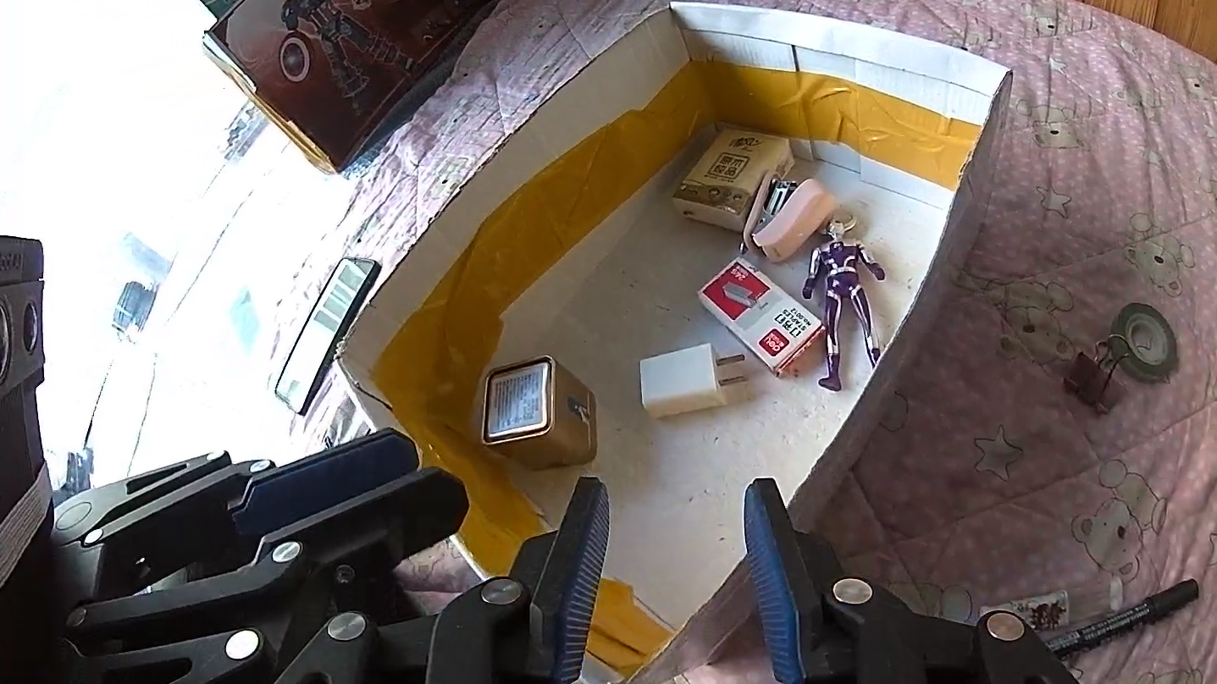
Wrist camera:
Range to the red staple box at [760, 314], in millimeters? 287
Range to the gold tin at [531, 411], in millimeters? 265
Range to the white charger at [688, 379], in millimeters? 277
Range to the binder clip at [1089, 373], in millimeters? 216
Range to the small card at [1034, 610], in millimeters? 185
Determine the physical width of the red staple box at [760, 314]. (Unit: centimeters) 3.9
